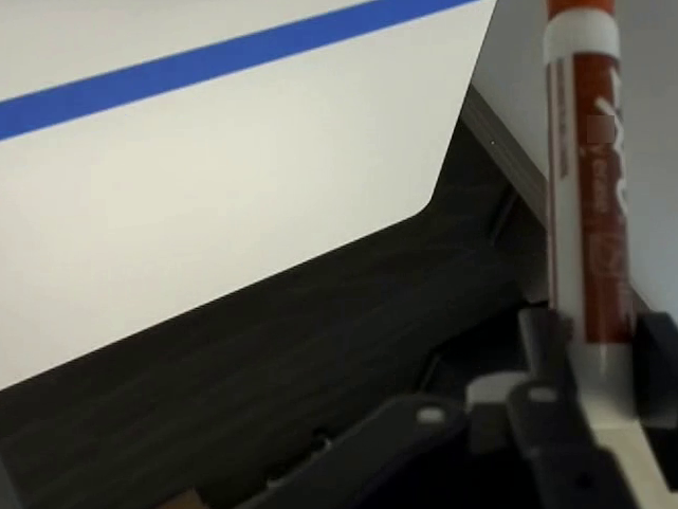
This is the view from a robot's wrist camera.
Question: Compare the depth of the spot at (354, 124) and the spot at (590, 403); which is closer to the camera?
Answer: The spot at (590, 403).

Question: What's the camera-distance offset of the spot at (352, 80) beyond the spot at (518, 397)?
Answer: 34.0 centimeters.

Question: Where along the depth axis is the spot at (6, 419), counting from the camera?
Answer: 258.5 centimeters.

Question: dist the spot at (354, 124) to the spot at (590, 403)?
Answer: 37.1 centimeters.

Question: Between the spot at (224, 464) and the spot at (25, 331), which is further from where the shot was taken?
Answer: The spot at (224, 464).

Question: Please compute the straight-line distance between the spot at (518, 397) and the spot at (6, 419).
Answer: 272.3 centimeters.

